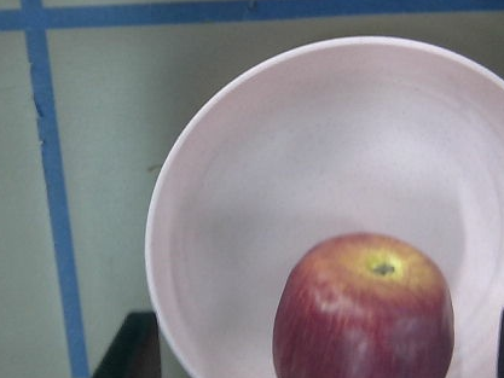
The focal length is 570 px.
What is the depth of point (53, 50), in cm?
25.9
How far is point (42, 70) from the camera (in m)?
0.261
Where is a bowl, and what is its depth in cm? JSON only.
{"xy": [390, 135], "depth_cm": 26.3}
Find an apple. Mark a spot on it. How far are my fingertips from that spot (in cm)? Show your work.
Where the fingertips would meet: at (327, 324), depth ≈ 15.9 cm
Apple: at (364, 321), depth ≈ 20.9 cm
Ahead = object depth − fingertip depth = 20.9 − 15.9 = 5.0 cm
Right of the fingertips ≈ 1.7 cm
Down from the fingertips ≈ 1.1 cm
Distance = √(ahead² + right² + down²) = √(5.0² + 1.7² + 1.1²) = 5.4 cm
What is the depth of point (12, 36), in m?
0.257
